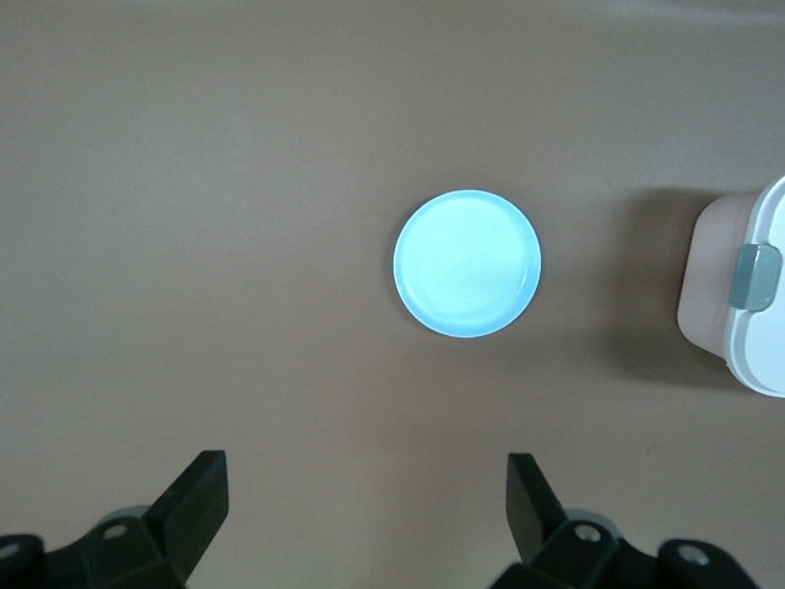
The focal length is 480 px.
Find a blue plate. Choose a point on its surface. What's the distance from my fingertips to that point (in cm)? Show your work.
Where the fingertips would meet: pixel (366, 479), depth ≈ 16.4 cm
Blue plate: pixel (467, 260), depth ≈ 61.1 cm
Ahead = object depth - fingertip depth = 61.1 - 16.4 = 44.7 cm
Right of the fingertips ≈ 10.2 cm
Down from the fingertips ≈ -11.2 cm
Distance = √(ahead² + right² + down²) = √(44.7² + 10.2² + (-11.2)²) = 47.2 cm
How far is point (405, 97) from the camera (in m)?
0.584
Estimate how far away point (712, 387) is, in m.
0.643
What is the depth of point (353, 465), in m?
0.653
